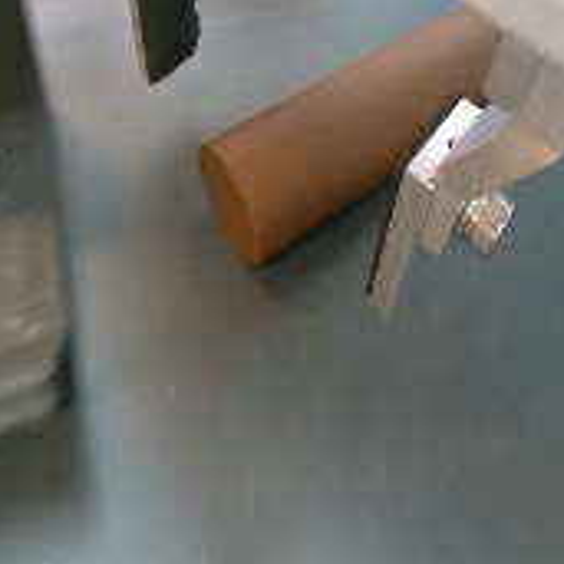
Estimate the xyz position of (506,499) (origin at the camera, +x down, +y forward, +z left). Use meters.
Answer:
(0.041, 0.135, -0.056)

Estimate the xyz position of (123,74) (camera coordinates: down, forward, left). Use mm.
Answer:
(-58, 187, 59)

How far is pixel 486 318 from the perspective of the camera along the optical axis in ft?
0.521

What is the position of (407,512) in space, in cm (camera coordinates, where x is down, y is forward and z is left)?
(4.2, 13.0, -3.1)

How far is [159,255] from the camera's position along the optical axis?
15.4 cm

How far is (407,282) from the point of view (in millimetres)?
161

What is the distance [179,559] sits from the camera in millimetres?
118

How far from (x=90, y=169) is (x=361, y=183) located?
87 mm

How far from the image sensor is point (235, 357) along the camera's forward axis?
0.467 feet

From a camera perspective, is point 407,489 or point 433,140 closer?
point 433,140

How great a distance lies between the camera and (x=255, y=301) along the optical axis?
0.151 meters

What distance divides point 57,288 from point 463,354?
115 mm

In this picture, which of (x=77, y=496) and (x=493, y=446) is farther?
(x=493, y=446)

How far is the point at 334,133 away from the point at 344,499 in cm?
7.6

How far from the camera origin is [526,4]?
0.214 ft

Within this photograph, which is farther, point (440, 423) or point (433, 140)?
point (440, 423)

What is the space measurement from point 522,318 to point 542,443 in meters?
0.030

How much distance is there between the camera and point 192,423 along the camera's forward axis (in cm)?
13.2

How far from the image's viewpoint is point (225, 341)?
144 millimetres

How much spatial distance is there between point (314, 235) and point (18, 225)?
0.293ft

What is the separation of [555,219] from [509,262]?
0.084ft
